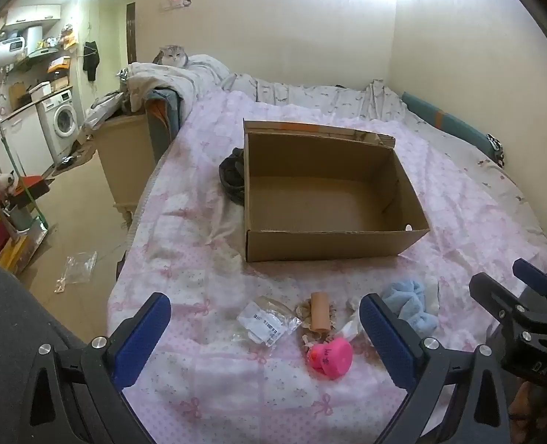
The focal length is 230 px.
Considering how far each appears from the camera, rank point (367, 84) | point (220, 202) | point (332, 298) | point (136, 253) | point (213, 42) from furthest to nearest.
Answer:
point (367, 84) > point (213, 42) > point (220, 202) > point (136, 253) > point (332, 298)

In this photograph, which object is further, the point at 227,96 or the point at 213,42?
the point at 213,42

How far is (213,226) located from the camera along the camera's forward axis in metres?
0.384

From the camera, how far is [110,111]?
0.655 m

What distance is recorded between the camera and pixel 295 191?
0.430 m

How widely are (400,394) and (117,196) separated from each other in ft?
4.068

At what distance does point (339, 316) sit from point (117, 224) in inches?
48.14

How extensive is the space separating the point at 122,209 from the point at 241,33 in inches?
58.14

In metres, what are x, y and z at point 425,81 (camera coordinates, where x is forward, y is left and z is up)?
(1.148, -1.127, 1.037)

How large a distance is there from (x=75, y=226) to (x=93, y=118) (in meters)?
0.781

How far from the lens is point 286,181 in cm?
44.1

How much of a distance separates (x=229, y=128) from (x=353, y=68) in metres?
1.525

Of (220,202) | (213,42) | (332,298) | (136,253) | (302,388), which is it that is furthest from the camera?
(213,42)

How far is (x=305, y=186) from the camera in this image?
440 millimetres

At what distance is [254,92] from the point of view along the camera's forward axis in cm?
101.0

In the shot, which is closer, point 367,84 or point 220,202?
point 220,202

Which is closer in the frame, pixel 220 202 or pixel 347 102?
pixel 220 202

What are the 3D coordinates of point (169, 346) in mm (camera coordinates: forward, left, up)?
(207, 115, -139)

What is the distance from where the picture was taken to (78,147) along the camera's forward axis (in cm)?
188.9

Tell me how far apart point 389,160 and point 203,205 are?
0.374 meters

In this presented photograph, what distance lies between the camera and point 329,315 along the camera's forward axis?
9.94 inches

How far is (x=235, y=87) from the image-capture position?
3.136 ft

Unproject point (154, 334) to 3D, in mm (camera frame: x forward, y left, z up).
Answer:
(82, 52, -50)
